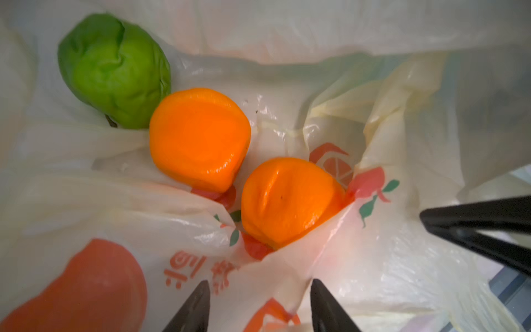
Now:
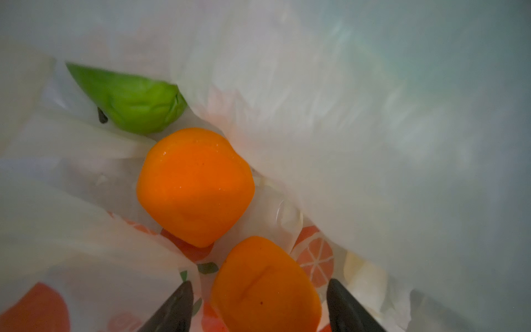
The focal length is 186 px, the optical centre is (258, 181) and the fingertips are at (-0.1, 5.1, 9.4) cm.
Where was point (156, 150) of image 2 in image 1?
[155, 117]
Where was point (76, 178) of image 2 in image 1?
[105, 170]
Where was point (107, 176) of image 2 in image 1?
[128, 163]
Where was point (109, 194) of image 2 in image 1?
[134, 174]
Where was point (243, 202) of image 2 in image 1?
[243, 135]
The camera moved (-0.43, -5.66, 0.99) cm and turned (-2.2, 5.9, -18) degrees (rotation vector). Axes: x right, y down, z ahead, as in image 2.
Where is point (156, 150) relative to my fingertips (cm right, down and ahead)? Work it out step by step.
Same point in image 1: (155, 117)
Lens distortion: small
Corrected for the turn = (155, 117) rotated by (2.2, -5.9, 18) degrees = (155, 71)
Disparity in y = 71 - 150 = -79 px
Pixels from centre = 71 - 181 = -110 px
Depth = (focal length * move down - pixels from centre * move ahead) / disparity = (186 * (-5.66) - (-110) * 0.99) / (-79) = (-1052.76 - (-108.9)) / (-79) = -943.86 / (-79) = 11.9 cm
Right of the camera = (x - centre x) * depth / focal length = (156 - 258) * 11.9 / 186 = -6.5 cm
Down from the camera = (y - centre y) * depth / focal length = (150 - 181) * 11.9 / 186 = -2.0 cm
From the fingertips = (right, down, depth) - fingertips = (-6.5, -2.0, 11.9) - (-0.1, 5.1, 9.4) = (-6.4, -7.1, 2.5) cm
Between the fingers? no
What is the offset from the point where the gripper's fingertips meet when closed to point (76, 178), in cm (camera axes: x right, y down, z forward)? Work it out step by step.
Same point in image 1: (105, 170)
Lens distortion: small
Corrected for the turn = (105, 170) rotated by (2.2, -5.9, 18) degrees = (82, 107)
Disparity in y = 107 - 178 = -71 px
Pixels from centre = 107 - 181 = -74 px
Depth = (focal length * move down - pixels from centre * move ahead) / disparity = (186 * (-5.66) - (-74) * 0.99) / (-71) = (-1052.76 - (-73.26)) / (-71) = -979.5 / (-71) = 13.8 cm
Right of the camera = (x - centre x) * depth / focal length = (76 - 258) * 13.8 / 186 = -13.5 cm
Down from the camera = (y - centre y) * depth / focal length = (178 - 181) * 13.8 / 186 = -0.2 cm
From the fingertips = (right, down, depth) - fingertips = (-13.5, -0.2, 13.8) - (-0.1, 5.1, 9.4) = (-13.4, -5.3, 4.4) cm
Between the fingers? no
